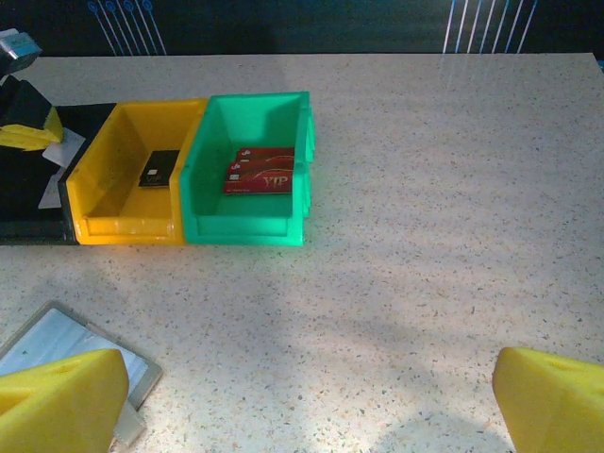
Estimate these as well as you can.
What direction, left or right, puts the gripper in line with the card holder seen at column 58, row 343?
A: left
B: right
A: left
How far does the arm still need to advance before the fingertips are even with the card holder seen at column 58, row 343?
A: 37.8 cm
B: 18.9 cm
B: 18.9 cm
